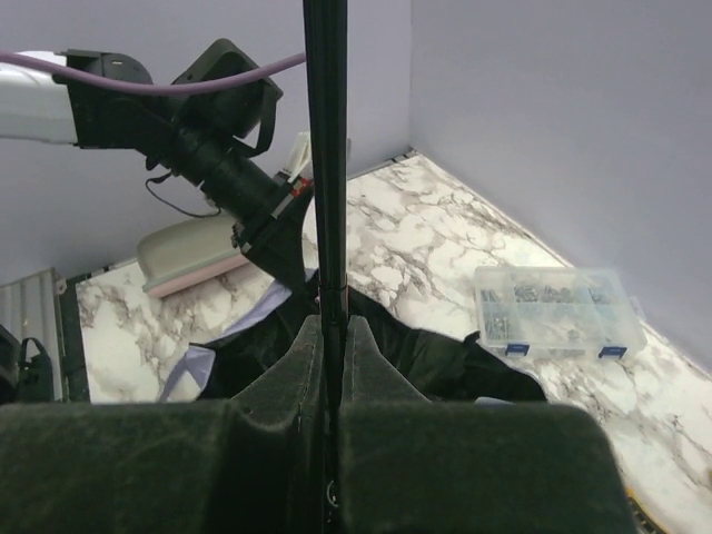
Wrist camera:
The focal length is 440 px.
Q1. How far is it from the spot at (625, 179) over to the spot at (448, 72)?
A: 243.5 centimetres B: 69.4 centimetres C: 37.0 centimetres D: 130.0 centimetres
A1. C

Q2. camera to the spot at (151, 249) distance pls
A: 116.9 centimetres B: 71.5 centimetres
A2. B

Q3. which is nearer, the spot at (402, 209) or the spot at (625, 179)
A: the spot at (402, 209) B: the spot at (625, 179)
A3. B

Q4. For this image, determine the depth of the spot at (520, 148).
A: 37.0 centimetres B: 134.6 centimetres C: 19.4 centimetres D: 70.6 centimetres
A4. D

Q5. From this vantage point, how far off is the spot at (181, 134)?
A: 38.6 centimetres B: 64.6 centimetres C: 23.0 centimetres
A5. A

